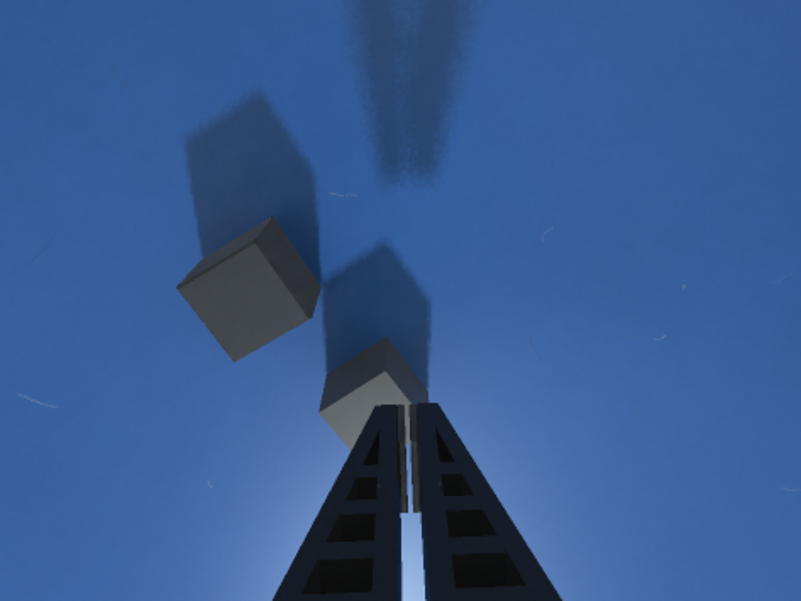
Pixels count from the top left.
The gripper-frame move from the fingertips to the block @ (251, 290) is 3.7 centimeters to the left, 2.8 centimeters up and 2.0 centimeters forward.
Centering the claw on the cube @ (370, 388) means moving it 0.9 centimeters to the left and 0.0 centimeters up.
In the pointing direction, the distance still to close between the jaws and the cube @ (370, 388) is 2.2 centimeters.
